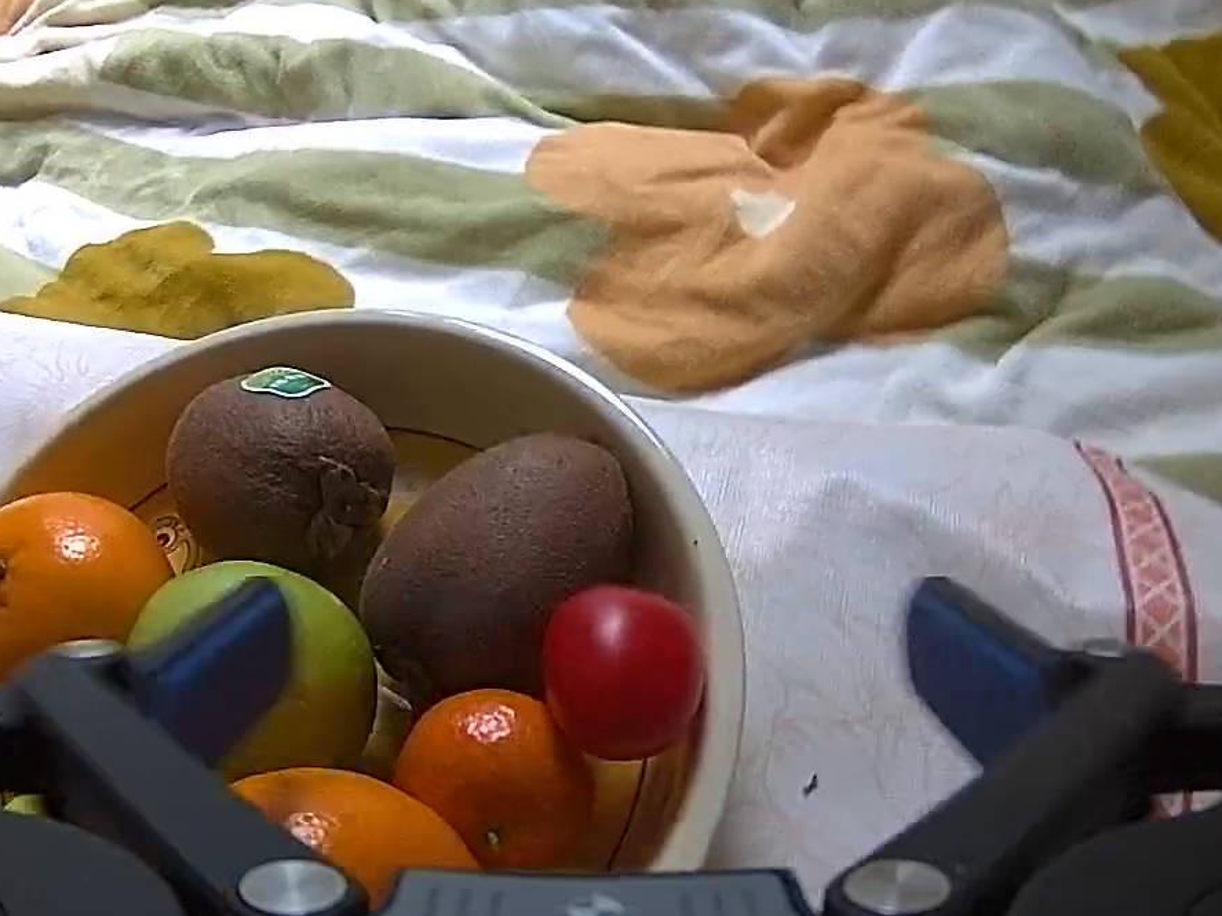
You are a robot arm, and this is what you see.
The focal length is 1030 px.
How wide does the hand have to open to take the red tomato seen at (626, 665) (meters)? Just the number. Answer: 0.029
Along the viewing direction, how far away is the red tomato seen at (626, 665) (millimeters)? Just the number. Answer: 176
